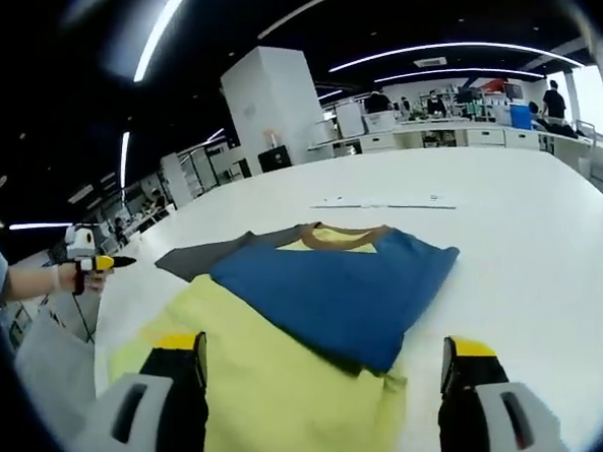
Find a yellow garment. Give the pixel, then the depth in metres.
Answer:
(280,378), 0.132 metres

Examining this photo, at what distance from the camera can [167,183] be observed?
5.086 meters

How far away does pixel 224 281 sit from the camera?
28.3cm

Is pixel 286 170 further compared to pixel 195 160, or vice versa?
pixel 195 160

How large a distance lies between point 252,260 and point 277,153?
252.3 cm

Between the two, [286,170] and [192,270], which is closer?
[192,270]

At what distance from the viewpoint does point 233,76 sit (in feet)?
8.424

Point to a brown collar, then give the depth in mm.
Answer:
(339, 236), 303 mm

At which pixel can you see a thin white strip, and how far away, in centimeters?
[381, 202], 37.4 centimeters

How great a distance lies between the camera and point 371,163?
724 millimetres

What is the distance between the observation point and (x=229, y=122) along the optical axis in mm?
3252

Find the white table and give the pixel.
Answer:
(534, 251)

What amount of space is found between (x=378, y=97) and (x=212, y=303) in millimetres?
4257

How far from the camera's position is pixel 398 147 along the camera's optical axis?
2016 mm

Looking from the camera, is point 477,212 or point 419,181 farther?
point 419,181

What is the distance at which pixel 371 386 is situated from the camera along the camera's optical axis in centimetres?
10.6

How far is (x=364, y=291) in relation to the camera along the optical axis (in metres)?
0.186

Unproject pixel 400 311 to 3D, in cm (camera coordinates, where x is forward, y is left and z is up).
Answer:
(14.8, -7.8, -6.8)

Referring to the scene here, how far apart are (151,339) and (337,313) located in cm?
25.4

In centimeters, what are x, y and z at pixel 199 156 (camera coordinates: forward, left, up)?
(562.4, 303.7, 205.7)

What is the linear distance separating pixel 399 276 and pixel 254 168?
3.257 meters
